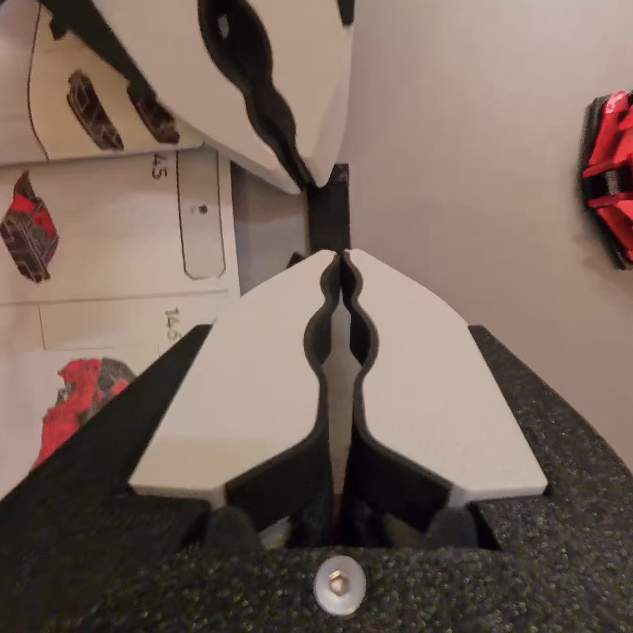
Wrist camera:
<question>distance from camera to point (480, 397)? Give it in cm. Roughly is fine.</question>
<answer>I'd estimate 8cm.</answer>
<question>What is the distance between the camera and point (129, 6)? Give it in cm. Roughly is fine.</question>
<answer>That's 11cm.</answer>
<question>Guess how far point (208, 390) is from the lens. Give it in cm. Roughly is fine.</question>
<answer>Approximately 8cm.</answer>
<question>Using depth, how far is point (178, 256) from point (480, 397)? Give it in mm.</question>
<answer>Straight line: 138mm.</answer>
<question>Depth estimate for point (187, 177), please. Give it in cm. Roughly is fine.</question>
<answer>It's 17cm away.</answer>
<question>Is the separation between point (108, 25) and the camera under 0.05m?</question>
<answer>Nope.</answer>
